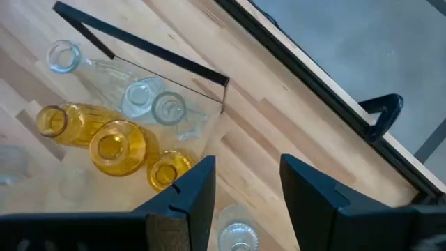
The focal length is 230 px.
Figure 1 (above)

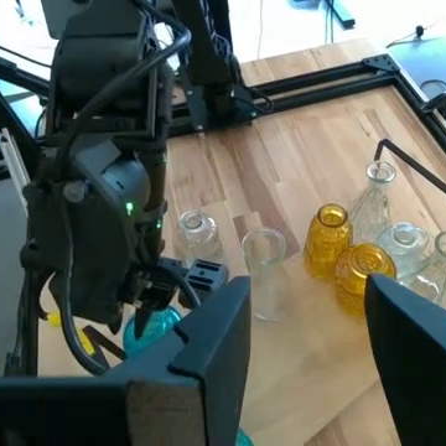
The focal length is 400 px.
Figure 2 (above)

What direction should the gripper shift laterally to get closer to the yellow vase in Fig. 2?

right

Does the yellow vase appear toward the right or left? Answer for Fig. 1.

left

